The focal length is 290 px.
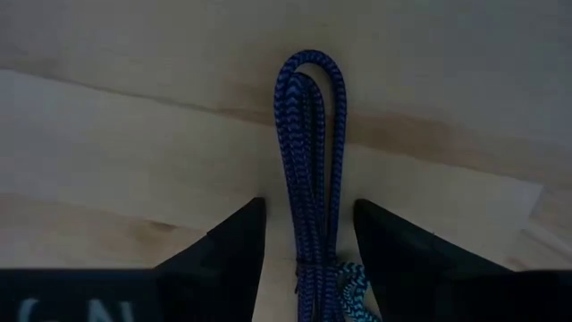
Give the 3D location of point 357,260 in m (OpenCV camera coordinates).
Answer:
(0.028, 0.039, 0.117)

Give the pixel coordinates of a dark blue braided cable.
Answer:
(311, 153)

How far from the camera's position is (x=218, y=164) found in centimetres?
10.5

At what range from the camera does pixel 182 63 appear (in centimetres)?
9.4

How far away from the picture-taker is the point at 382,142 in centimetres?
10.2

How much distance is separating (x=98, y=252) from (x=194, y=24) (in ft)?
0.319

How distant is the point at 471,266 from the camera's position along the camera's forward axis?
6.0 centimetres

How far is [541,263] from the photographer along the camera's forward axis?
4.61 inches

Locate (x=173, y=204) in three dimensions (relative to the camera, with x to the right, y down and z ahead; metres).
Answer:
(-0.043, 0.015, 0.110)

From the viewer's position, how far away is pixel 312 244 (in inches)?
4.21

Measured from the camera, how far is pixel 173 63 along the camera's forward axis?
0.308 ft

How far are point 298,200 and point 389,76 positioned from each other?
5.1cm

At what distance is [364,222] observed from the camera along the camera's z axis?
0.094 metres

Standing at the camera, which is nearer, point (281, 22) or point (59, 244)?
point (281, 22)

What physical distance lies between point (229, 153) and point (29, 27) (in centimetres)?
7.4

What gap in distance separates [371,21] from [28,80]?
11.4 centimetres

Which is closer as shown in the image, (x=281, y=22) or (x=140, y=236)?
(x=281, y=22)
